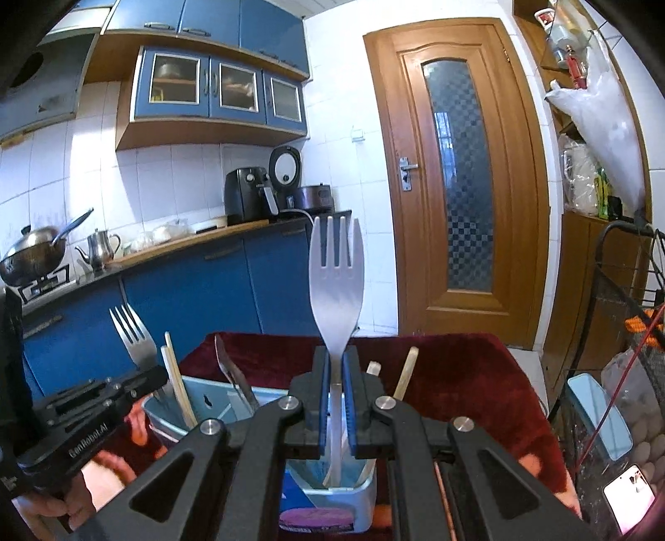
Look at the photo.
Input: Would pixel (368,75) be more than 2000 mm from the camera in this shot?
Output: No.
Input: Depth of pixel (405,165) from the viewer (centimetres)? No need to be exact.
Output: 118 cm.
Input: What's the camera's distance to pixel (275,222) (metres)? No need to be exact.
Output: 1.01 m.
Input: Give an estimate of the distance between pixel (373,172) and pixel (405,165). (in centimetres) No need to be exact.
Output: 20 cm.
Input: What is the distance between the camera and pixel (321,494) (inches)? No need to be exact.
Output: 5 in.
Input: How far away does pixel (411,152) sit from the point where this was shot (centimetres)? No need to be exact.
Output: 114 cm.
